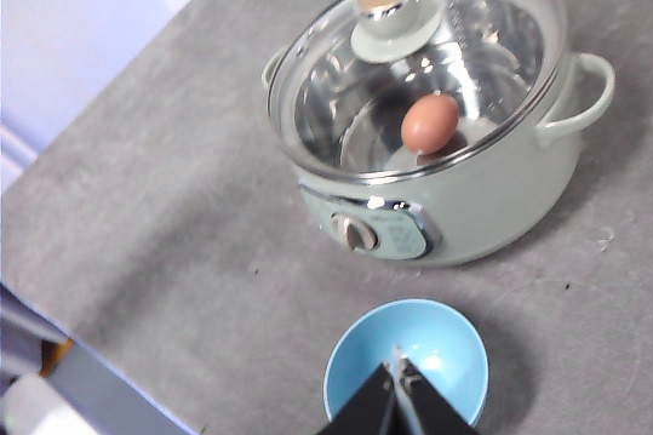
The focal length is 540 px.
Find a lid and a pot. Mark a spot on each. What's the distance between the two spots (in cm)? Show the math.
Lid: at (508, 52), depth ≈ 47.8 cm
Pot: at (485, 193), depth ≈ 38.6 cm
Offset in the image plane ≈ 13.9 cm
Depth offset = 47.8 - 38.6 = 9.2 cm
Straight-line distance = √(offset in the image plane² + depth offset²) = √(13.9² + 9.2²) = 16.7 cm
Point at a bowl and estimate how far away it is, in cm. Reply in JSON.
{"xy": [419, 344], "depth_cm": 43.2}
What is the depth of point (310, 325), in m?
0.497
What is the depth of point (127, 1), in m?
1.428
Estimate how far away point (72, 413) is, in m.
0.532
